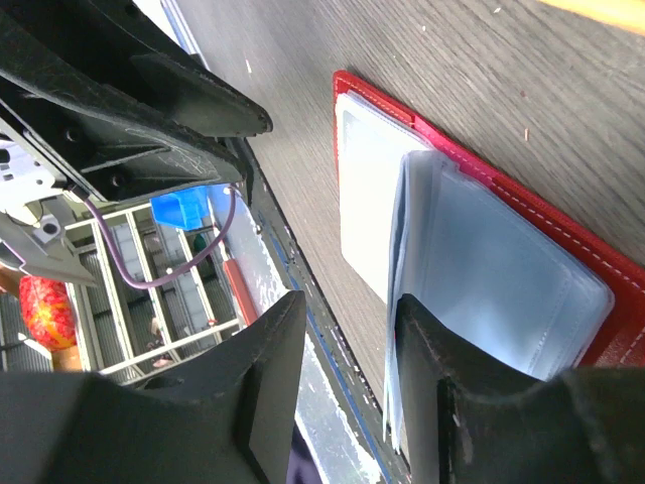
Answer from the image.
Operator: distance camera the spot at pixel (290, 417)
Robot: 113 millimetres
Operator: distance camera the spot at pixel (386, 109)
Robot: 166 millimetres
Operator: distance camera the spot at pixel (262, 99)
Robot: 342 millimetres
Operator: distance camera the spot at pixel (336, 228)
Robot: 280 millimetres
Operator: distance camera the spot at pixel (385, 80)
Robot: 168 millimetres
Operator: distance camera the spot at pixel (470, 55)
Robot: 121 millimetres
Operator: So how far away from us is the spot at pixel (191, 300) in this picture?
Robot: 3911 millimetres
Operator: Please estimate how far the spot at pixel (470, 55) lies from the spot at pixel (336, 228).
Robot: 168 millimetres
